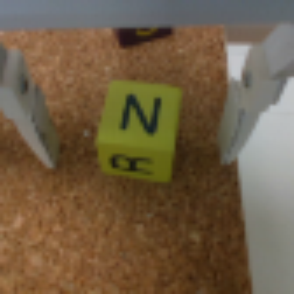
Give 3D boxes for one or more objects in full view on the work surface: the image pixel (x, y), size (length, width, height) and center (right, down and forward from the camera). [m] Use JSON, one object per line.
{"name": "yellow letter cube", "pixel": [138, 127], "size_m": [0.035, 0.035, 0.034], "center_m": [-0.003, -0.006, 0.179]}

